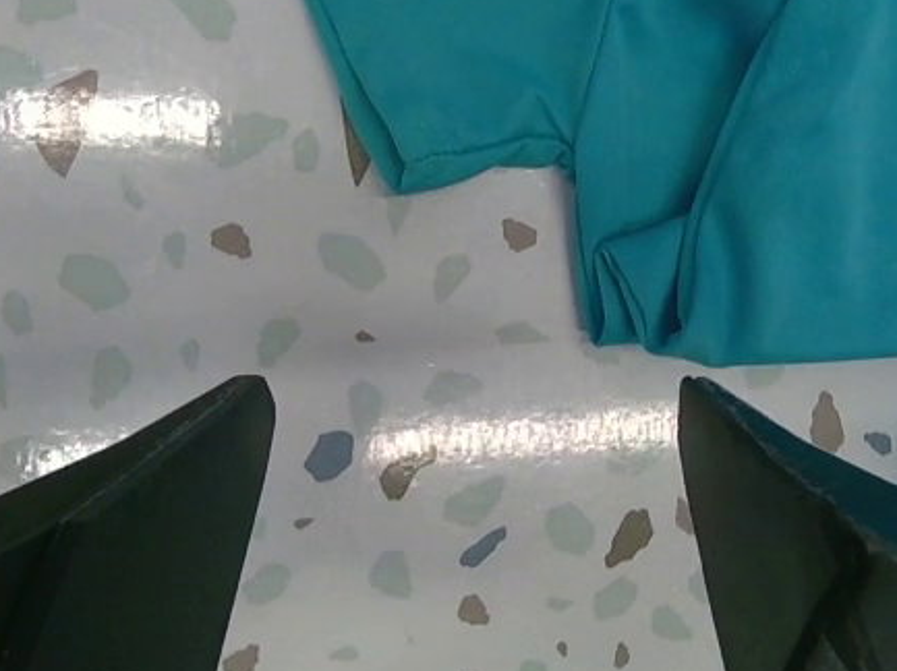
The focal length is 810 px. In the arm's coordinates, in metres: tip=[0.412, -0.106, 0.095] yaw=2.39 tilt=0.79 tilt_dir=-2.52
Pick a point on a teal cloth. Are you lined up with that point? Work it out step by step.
Teal cloth: at (823, 13)
Going straight down, the gripper lands at: (426, 324)
Offset right in the image ≈ 0.100 m
Offset up in the image ≈ 0.084 m
Image right, in the arm's axes = (cos(yaw), sin(yaw)) = (cos(2.39), sin(2.39)) = (-0.731, 0.683)
Image up, in the arm's axes = (-sin(yaw), cos(yaw)) = (-0.683, -0.731)
Move = offset right * image right + offset up * image up = 0.100 * (-0.731, 0.683) + 0.084 * (-0.683, -0.731) = (-0.130, 0.007) m
New position = tip + move = (0.412, -0.106) + (-0.130, 0.007) = (0.282, -0.099) m
Distance to move = sqrt((-0.130)^2 + 0.007^2) = 0.130 m
Lined up (within 0.02 m)? 0.130 >= 0.02, so no
